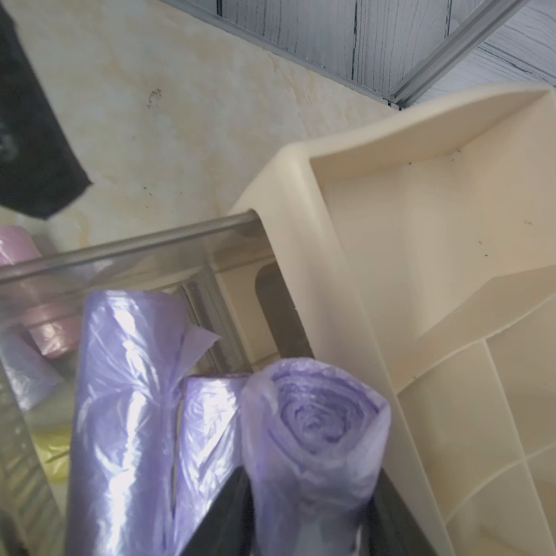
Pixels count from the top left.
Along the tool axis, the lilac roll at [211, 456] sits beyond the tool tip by 2.8cm.
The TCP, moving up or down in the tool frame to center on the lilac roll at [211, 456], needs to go 3.0cm down.
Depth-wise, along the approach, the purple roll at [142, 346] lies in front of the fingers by 4.0cm.
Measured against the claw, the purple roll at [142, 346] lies left.
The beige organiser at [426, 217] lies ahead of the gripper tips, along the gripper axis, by 10.0cm.
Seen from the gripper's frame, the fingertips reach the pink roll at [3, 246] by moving 23.8cm left, 1.2cm up and 16.5cm forward.
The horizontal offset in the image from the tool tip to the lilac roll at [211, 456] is 4.4cm left.
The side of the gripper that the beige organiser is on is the right.
